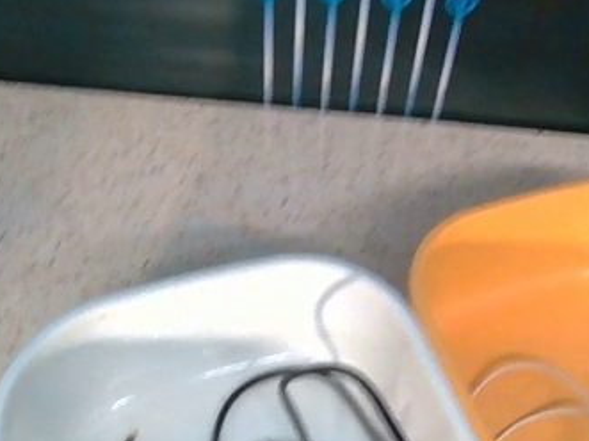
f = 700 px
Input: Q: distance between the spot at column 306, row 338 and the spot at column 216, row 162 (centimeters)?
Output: 14.6 cm
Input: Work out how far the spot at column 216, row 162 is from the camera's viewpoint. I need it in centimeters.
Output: 42.2 cm
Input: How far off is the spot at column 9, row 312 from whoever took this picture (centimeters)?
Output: 35.1 cm
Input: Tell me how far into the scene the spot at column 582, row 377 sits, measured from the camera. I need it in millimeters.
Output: 329 mm
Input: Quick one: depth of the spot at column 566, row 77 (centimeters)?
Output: 42.4 cm
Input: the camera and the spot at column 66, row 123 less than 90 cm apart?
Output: Yes
